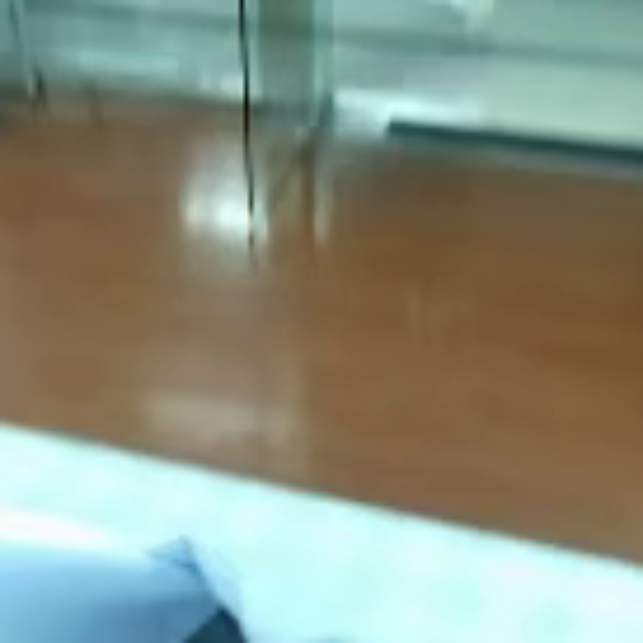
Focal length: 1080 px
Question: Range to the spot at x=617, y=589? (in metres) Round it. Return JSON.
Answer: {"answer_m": 0.8}

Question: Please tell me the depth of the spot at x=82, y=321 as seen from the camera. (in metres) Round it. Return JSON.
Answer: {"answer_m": 2.5}

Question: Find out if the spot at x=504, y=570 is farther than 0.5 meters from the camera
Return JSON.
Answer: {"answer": true}

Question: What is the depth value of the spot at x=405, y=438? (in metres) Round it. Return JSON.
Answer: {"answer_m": 2.2}

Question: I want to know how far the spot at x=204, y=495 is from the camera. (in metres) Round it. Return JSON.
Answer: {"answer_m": 0.9}

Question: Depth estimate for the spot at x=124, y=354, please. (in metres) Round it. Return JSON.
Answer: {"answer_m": 2.4}

